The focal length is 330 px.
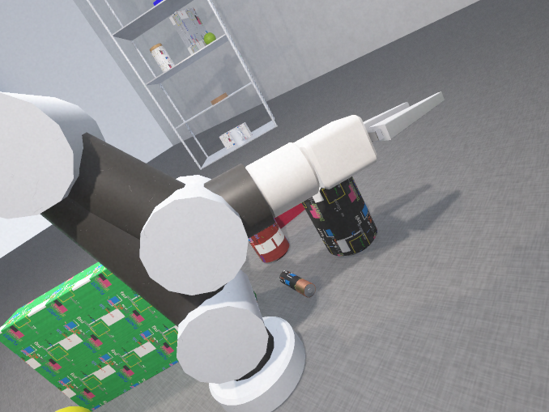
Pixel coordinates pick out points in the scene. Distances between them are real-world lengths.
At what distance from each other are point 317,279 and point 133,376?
31.4 centimetres

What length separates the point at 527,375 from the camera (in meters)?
0.255

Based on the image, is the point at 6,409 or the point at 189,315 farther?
the point at 6,409

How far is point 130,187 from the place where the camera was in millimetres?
271

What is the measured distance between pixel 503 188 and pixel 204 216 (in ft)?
1.390

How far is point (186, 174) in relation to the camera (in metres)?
2.045

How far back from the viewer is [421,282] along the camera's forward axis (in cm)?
38.8

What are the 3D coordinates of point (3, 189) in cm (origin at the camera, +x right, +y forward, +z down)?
(-19.5, 23.8, -1.1)

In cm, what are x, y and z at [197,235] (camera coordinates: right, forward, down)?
(-6.4, 27.2, 2.5)

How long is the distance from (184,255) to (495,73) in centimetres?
93.8

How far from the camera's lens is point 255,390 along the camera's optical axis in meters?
0.334

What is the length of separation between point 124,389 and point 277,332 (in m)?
0.288

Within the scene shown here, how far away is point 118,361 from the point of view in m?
0.481

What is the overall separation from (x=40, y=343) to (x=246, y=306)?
0.338m

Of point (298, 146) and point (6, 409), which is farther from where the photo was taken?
point (6, 409)

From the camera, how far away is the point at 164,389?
0.460 m

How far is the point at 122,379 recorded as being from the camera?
1.614ft

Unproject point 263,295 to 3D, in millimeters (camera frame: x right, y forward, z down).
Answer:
(-18, 533, 146)

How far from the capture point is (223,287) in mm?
338

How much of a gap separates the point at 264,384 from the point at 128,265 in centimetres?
18.3
